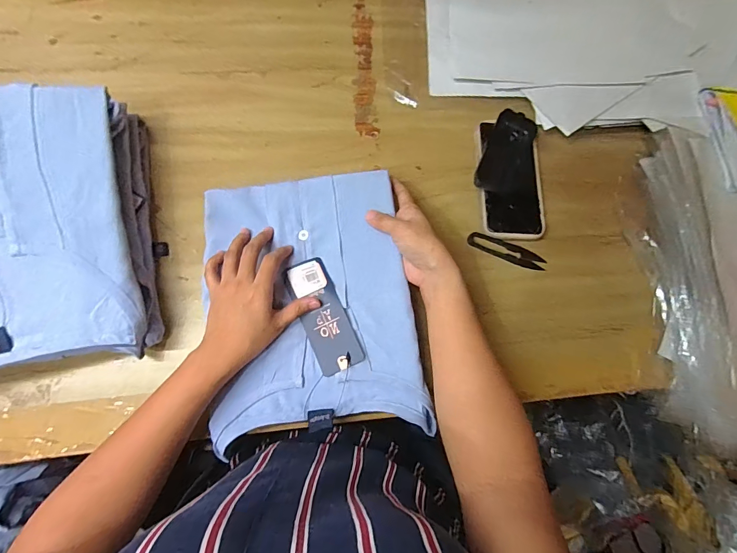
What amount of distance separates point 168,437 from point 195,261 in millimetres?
187

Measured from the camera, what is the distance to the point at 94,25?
1.577 ft

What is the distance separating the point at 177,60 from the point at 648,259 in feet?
2.12

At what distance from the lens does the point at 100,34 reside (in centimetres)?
48.1

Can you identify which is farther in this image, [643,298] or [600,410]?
[600,410]

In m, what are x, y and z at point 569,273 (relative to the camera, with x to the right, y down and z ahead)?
(0.248, -0.004, 0.468)

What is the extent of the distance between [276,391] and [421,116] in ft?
1.25

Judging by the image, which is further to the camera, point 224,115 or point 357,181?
point 224,115

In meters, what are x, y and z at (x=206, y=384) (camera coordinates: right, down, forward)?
(-0.144, 0.096, 0.339)

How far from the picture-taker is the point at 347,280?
401mm

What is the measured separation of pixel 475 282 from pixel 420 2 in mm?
405

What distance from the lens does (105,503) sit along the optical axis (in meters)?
0.29

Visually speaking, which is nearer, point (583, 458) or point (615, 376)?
point (615, 376)

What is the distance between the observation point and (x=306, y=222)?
41.6 centimetres

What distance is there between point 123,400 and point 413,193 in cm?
39.1

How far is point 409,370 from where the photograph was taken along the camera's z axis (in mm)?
383

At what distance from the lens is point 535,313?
1.467 ft

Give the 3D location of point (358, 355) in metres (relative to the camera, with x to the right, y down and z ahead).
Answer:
(-0.010, 0.080, 0.385)

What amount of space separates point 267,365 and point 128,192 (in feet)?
0.76

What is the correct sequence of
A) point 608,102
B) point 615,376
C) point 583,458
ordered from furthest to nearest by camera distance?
point 583,458 > point 608,102 > point 615,376

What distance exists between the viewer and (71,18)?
1.567ft

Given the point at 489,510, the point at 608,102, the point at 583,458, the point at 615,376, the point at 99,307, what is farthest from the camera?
the point at 583,458

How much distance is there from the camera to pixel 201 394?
33.8 cm
